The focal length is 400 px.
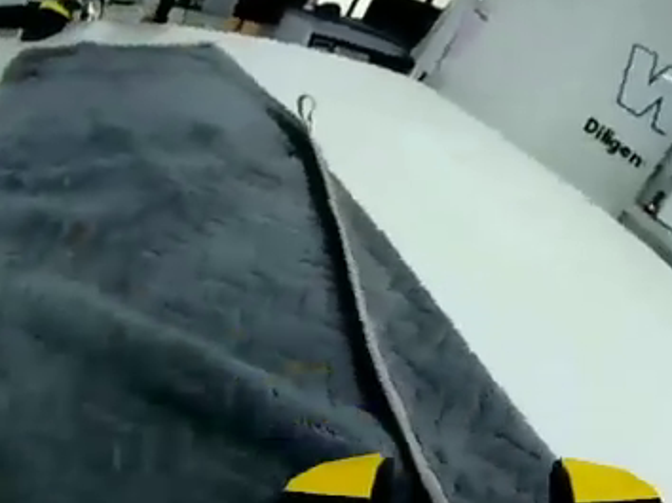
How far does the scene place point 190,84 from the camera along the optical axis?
1.386 feet

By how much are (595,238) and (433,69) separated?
2331 millimetres

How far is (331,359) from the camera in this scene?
18.7cm

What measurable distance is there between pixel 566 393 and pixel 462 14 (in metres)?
2.764

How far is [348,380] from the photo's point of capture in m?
0.180

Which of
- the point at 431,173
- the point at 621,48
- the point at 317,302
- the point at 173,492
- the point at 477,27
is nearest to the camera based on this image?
the point at 173,492

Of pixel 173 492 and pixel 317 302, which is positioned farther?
pixel 317 302

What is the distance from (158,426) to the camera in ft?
0.432

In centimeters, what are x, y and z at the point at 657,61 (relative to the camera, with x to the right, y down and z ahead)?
(189.8, -130.1, 173.1)

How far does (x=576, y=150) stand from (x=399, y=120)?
2233 millimetres

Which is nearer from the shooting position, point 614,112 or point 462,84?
point 614,112

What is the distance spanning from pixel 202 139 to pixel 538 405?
12.80 inches

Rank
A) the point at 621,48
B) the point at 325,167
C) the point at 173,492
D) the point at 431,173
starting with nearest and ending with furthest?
the point at 173,492 < the point at 325,167 < the point at 431,173 < the point at 621,48

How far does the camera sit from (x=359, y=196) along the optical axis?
0.348 m

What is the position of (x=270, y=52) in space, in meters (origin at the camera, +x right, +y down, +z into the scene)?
(-0.159, -0.396, 0.742)

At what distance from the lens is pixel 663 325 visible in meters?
0.391

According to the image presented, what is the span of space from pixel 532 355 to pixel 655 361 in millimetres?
199

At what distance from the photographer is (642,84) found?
6.038 feet

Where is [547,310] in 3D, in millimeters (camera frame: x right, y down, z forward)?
(179, 51, 307)

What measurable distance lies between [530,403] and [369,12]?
4.539 metres

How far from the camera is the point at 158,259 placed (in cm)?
20.0

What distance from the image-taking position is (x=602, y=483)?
6.9 cm

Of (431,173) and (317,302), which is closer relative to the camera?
(317,302)
